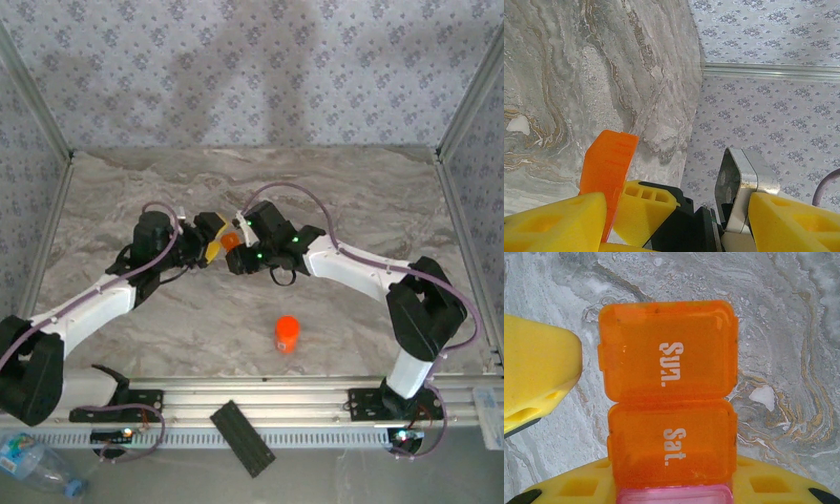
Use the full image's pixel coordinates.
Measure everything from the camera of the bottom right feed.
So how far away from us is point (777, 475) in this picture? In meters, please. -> 0.070 m from the camera.
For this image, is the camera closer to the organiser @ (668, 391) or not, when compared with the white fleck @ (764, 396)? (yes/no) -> Yes.
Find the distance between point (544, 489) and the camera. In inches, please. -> Maybe 2.5 in.
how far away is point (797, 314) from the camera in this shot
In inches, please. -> Maybe 7.3 in.
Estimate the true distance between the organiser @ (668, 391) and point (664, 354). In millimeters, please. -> About 11 mm.
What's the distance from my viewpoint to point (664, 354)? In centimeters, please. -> It's about 6.3 cm away.
